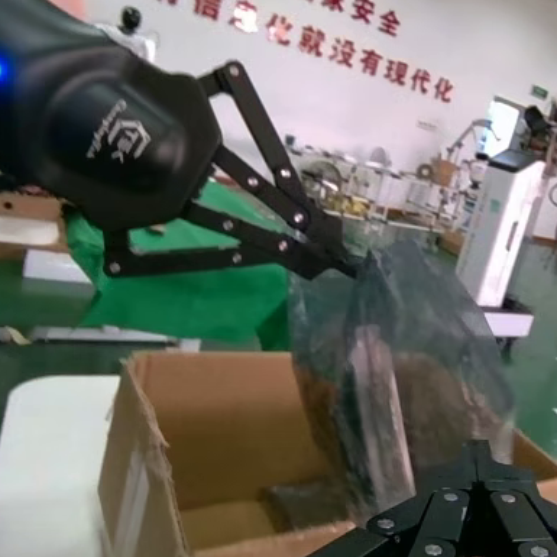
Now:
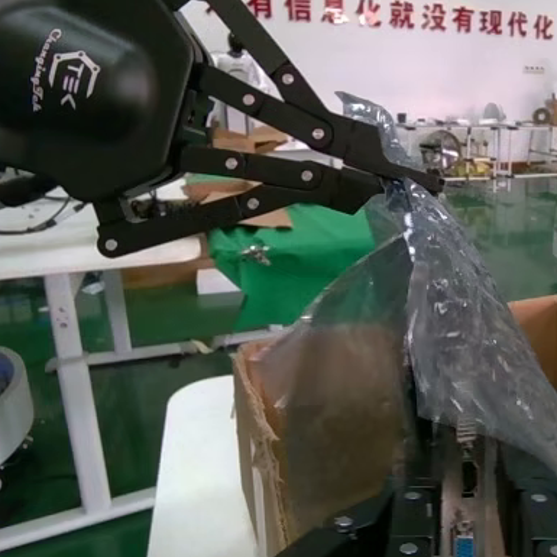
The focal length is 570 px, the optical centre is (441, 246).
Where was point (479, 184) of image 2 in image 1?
[353, 222]
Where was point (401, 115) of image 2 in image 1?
[290, 137]
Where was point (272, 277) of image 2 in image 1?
[133, 279]
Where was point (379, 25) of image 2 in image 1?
[287, 44]
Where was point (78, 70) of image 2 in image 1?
[133, 136]
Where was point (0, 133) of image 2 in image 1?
[54, 168]
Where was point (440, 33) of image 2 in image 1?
[345, 69]
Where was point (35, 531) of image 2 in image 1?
out of view
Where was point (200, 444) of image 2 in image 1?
[44, 443]
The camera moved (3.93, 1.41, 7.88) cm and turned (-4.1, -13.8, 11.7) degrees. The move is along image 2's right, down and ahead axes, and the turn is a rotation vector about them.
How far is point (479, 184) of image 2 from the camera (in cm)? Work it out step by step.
Match in image 1: (353, 222)
Lens distortion: small
Without the rotation = (353, 222) rotated by (4.1, 13.8, -11.7) degrees = (483, 186)
Shift in x = 483 − 479 = 4 px, too small to triangulate
Estimated depth ≈ 617.6 cm
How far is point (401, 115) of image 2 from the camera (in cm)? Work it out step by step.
Match in image 1: (290, 137)
Lens distortion: small
Without the rotation = (290, 137) rotated by (4.1, 13.8, -11.7) degrees = (406, 118)
Shift in x = 406 − 401 = 5 px, too small to triangulate
Estimated depth ≈ 613.8 cm
